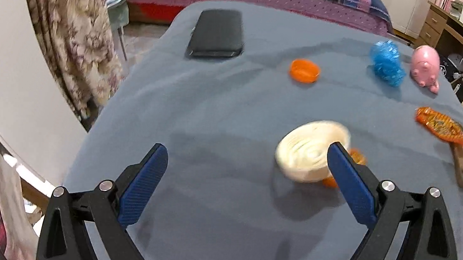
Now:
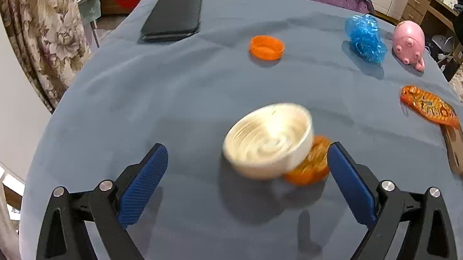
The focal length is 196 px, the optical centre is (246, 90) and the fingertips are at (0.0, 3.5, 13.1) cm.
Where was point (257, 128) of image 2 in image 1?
[302, 141]
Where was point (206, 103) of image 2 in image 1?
[256, 119]
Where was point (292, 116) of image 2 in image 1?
[331, 132]
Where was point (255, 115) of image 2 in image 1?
[300, 131]
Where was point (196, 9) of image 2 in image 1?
[239, 29]
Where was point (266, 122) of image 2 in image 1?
[309, 137]
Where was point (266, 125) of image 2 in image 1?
[310, 139]
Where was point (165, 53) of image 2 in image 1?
[213, 71]
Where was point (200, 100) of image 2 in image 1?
[250, 116]
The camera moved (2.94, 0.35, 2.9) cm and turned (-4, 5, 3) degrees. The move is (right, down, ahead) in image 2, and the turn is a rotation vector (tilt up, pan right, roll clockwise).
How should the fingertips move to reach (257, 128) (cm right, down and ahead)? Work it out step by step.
In image 1: (302, 141)
Lens distortion: too large to triangulate
Depth by eye ≈ 13.9 cm
Right of the camera = (x - centre x) · depth / focal length = (257 - 246) · 13.9 / 196 = 0.8 cm
Down from the camera = (y - centre y) · depth / focal length = (128 - 90) · 13.9 / 196 = 2.7 cm
Offset = (right, down, depth) - fingertips = (0.8, 2.7, 13.9) - (0.0, 3.5, 13.1) = (0.8, -0.8, 0.8) cm
Between the fingers? maybe
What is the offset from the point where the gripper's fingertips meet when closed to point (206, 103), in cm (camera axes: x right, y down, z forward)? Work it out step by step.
In image 1: (256, 119)
Lens distortion: small
Corrected for the turn = (256, 119) rotated by (4, -5, -3) degrees = (240, 105)
Disparity in x = 240 - 206 = 34 px
Pixels from centre = 240 - 246 = -6 px
Depth = (focal length · move right - pixels from centre · move ahead) / disparity = (196 · 2.94 - (-6) · 2.9) / 34 = (576.24 - (-17.4)) / 34 = 593.64 / 34 = 17.5 cm
Right of the camera = (x - centre x) · depth / focal length = (206 - 246) · 17.5 / 196 = -3.6 cm
Down from the camera = (y - centre y) · depth / focal length = (103 - 90) · 17.5 / 196 = 1.2 cm
Offset = (right, down, depth) - fingertips = (-3.6, 1.2, 17.5) - (0.0, 3.5, 13.1) = (-3.6, -2.3, 4.4) cm
Between the fingers? no
